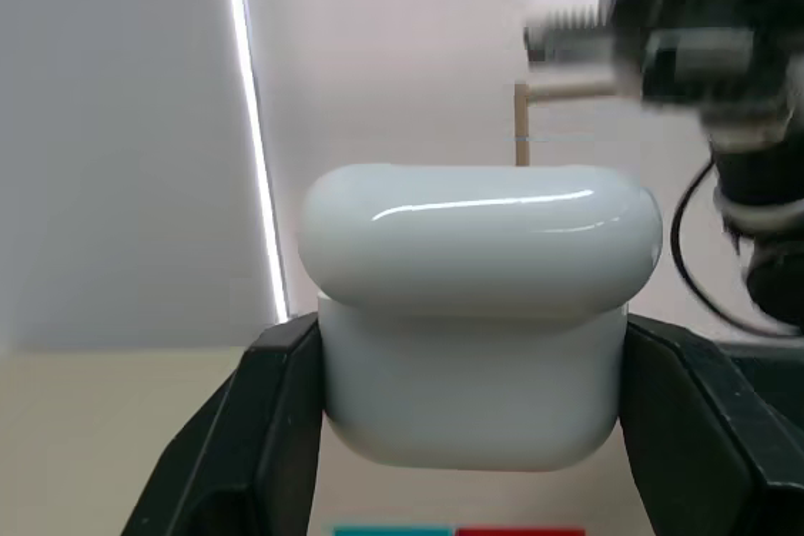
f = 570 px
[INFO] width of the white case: 1.9 inches.
